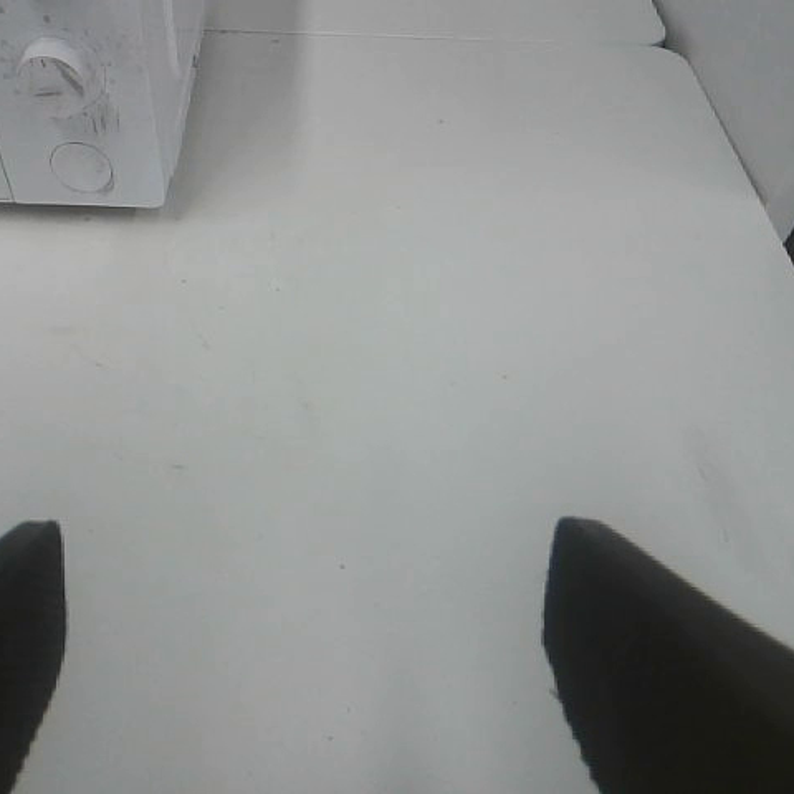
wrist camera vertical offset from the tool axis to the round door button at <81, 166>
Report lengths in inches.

0.3 up

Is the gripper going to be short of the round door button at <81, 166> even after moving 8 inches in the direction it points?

Yep

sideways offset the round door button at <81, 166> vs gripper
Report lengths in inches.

4.9 left

